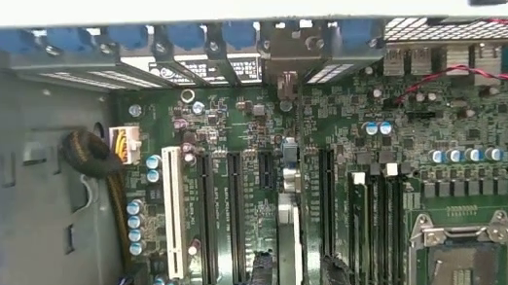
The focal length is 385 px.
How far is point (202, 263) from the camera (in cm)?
25.9
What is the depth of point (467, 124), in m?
0.263
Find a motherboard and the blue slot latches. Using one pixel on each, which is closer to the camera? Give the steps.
Motherboard: at (455, 121), depth ≈ 26.2 cm
Blue slot latches: at (187, 37), depth ≈ 13.5 cm
Depths: 13.5 < 26.2
Answer: blue slot latches
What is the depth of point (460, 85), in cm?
26.0
